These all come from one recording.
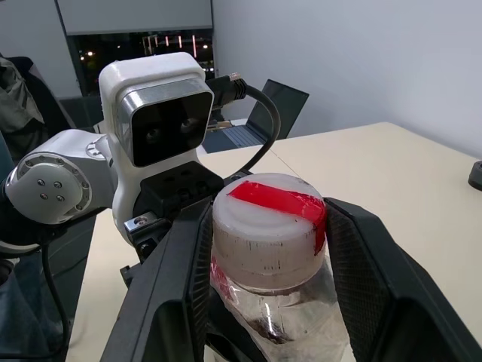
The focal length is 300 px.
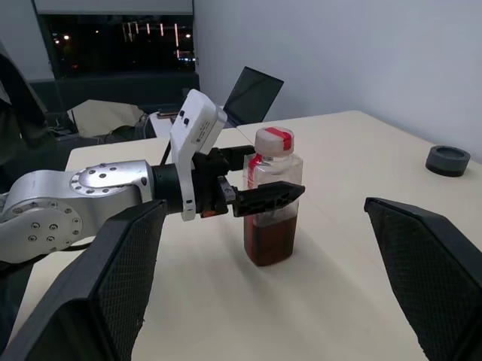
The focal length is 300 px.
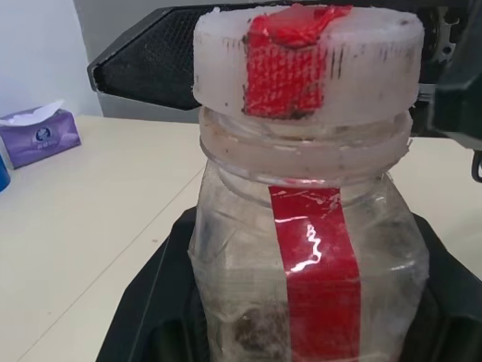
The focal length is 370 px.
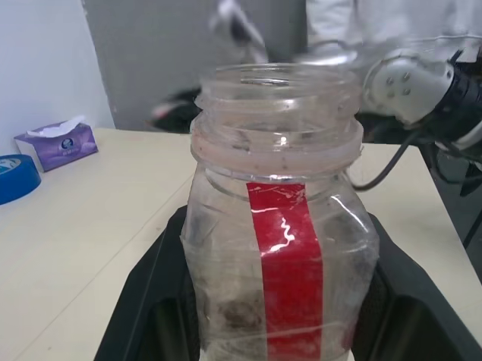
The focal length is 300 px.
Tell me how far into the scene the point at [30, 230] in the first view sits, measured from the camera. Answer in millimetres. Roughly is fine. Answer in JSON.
{"value_mm": 232}
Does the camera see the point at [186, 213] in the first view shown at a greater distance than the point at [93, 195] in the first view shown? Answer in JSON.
{"value": false}
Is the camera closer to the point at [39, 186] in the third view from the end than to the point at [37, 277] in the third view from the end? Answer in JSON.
{"value": true}
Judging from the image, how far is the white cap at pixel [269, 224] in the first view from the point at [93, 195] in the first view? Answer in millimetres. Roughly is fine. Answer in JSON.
{"value_mm": 166}
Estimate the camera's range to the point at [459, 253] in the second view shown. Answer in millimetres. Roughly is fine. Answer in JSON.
{"value_mm": 64}
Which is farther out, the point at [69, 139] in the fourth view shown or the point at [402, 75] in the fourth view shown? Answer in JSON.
{"value": "point at [69, 139] in the fourth view shown"}
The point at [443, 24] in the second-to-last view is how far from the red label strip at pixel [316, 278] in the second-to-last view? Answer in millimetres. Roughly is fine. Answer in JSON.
{"value_mm": 81}
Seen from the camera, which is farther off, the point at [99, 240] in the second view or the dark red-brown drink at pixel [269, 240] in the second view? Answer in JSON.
{"value": "dark red-brown drink at pixel [269, 240] in the second view"}
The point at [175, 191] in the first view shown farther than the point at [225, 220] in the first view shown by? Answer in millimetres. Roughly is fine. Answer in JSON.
{"value_mm": 56}
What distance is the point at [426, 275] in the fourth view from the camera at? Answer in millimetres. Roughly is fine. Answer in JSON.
{"value_mm": 64}
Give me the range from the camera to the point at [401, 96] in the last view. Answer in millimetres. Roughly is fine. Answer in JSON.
{"value_mm": 245}
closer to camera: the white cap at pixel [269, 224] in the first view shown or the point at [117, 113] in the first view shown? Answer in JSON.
{"value": "white cap at pixel [269, 224] in the first view shown"}
